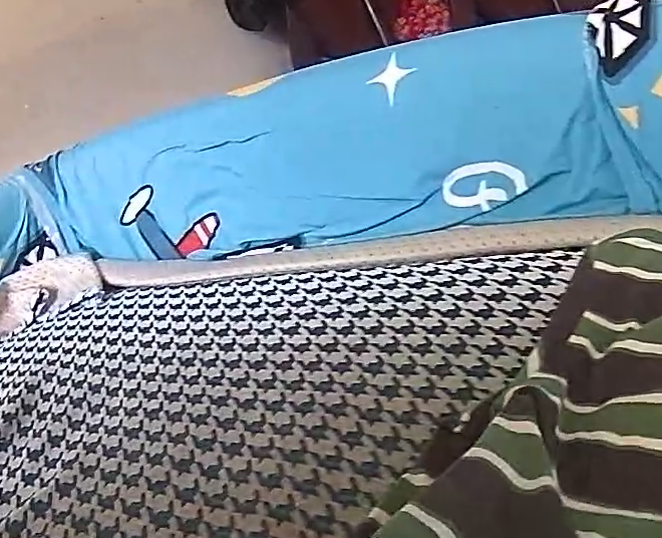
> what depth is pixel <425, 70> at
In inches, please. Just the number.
25.0
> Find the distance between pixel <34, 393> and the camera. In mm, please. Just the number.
609
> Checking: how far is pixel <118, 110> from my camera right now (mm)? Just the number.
1635
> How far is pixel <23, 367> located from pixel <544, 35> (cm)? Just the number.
55.9
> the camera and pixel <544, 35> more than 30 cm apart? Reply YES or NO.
YES.
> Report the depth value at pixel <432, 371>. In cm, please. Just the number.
44.0
